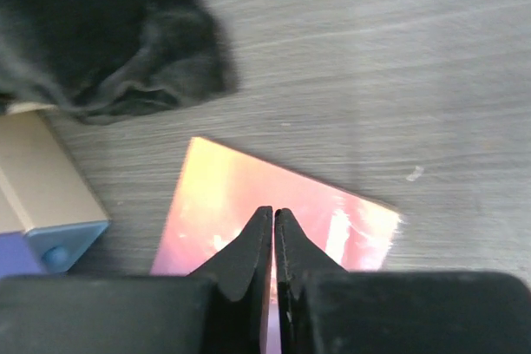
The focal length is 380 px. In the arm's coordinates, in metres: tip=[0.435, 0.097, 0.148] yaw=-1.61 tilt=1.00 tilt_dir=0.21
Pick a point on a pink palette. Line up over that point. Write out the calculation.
Pink palette: pixel (231, 183)
Going straight down, the gripper lands at: (341, 208)
Offset right in the image ≈ -0.090 m
Offset up in the image ≈ 0.020 m
Image right, in the arm's axes = (cos(yaw), sin(yaw)) = (cos(-1.61), sin(-1.61)) = (-0.039, -0.999)
Image up, in the arm's axes = (-sin(yaw), cos(yaw)) = (0.999, -0.039)
Move = offset right × image right + offset up × image up = -0.090 × (-0.039, -0.999) + 0.020 × (0.999, -0.039) = (0.023, 0.089) m
New position = tip + move = (0.435, 0.097) + (0.023, 0.089) = (0.458, 0.186) m
Length of the move = √(0.023² + 0.089²) = 0.092 m
Lined up before moving (within 0.02 m)? 0.092 ≥ 0.02, so no
